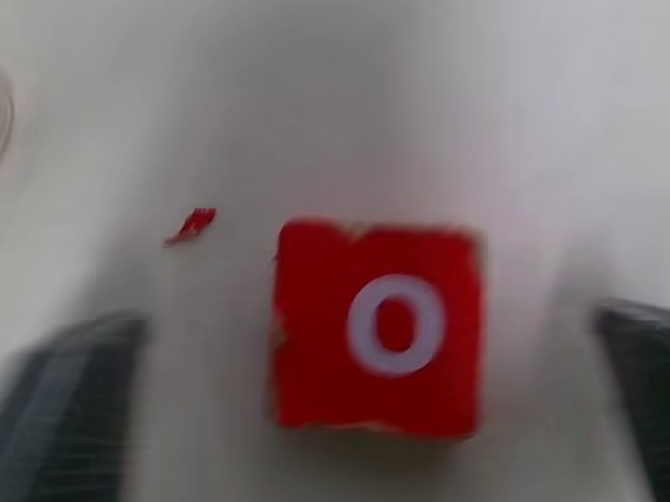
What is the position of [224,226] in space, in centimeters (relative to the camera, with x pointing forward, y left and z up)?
(11.9, 1.9, 0.4)

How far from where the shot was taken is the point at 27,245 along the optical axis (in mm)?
119

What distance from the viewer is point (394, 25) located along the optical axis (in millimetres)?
127

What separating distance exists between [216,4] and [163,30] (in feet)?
0.035

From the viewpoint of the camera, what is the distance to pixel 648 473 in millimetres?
85

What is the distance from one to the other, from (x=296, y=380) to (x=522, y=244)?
45mm

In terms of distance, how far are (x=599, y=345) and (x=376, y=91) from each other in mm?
57

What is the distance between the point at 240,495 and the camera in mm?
103

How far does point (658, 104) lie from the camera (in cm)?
12.1

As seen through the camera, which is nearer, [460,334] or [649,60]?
[460,334]

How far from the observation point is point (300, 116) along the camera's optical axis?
123mm

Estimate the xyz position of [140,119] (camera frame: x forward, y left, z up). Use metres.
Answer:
(0.125, 0.035, 0.024)

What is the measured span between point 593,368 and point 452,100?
2.01 inches

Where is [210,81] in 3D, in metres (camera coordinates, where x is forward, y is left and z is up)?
(0.126, 0.022, 0.031)

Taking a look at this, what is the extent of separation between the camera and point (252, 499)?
0.103 metres

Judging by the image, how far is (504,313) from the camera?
111 millimetres

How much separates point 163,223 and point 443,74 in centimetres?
5.6

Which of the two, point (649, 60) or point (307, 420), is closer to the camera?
point (307, 420)

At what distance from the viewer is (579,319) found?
11.0 cm

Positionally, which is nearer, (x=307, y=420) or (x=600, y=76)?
(x=307, y=420)

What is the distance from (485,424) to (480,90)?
0.188 feet
